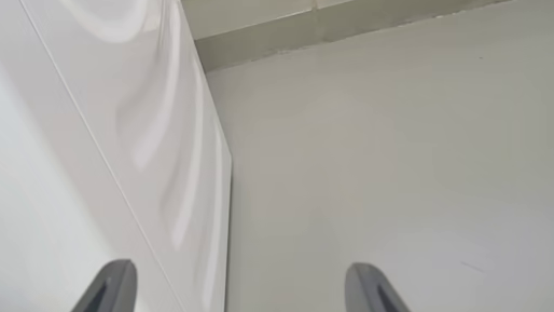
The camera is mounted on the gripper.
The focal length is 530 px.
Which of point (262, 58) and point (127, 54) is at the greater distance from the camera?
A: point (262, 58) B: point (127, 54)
A
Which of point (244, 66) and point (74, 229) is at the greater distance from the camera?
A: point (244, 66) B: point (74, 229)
A
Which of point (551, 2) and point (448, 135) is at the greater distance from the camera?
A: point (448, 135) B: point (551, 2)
B
